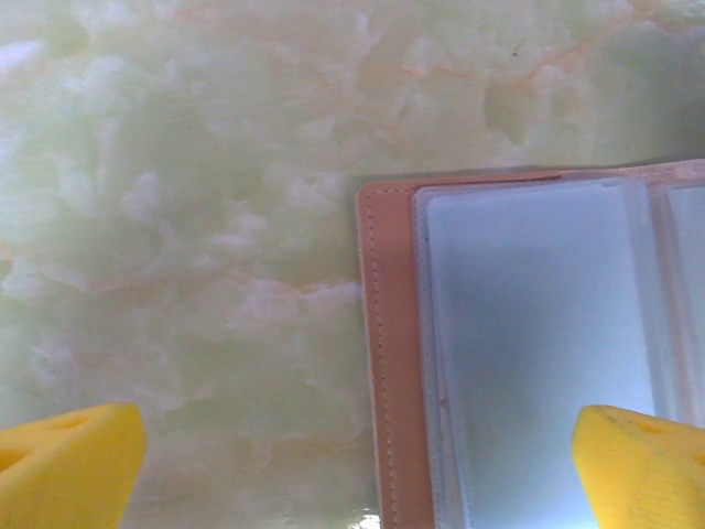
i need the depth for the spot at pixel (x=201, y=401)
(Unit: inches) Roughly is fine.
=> 5 in
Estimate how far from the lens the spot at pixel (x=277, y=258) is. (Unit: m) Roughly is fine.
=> 0.13 m
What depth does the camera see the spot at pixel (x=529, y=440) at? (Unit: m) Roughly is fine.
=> 0.12 m
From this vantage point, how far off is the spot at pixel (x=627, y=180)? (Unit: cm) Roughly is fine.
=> 13 cm
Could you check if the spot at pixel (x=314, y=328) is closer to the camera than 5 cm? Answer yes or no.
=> No
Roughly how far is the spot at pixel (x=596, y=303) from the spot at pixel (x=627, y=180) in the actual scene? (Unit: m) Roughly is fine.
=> 0.04 m
